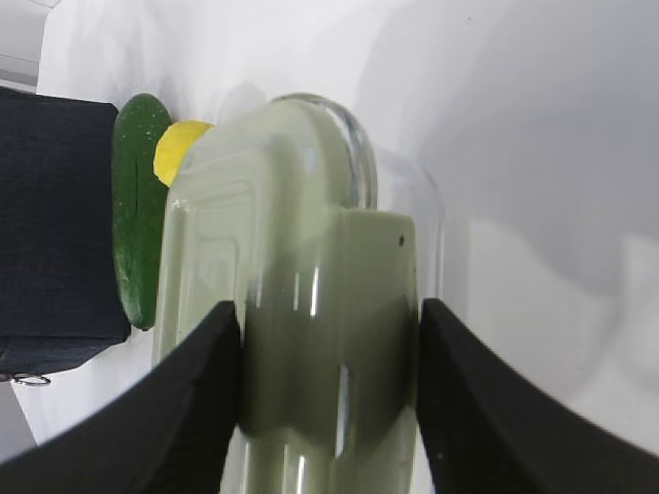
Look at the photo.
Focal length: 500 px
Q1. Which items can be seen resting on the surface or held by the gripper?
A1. Pale green container, dark green cucumber-like object, yellow object, black boxy object

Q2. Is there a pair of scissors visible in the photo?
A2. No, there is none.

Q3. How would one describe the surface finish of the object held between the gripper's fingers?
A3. It has a smooth finish with bright, glossy highlights.

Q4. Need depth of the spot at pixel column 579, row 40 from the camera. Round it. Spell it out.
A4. seventeen centimetres

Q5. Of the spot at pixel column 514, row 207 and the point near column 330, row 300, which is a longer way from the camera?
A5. the spot at pixel column 514, row 207

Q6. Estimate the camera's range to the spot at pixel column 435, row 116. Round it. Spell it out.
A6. twenty-one centimetres

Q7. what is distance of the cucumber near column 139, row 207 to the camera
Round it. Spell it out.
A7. thirty-six centimetres

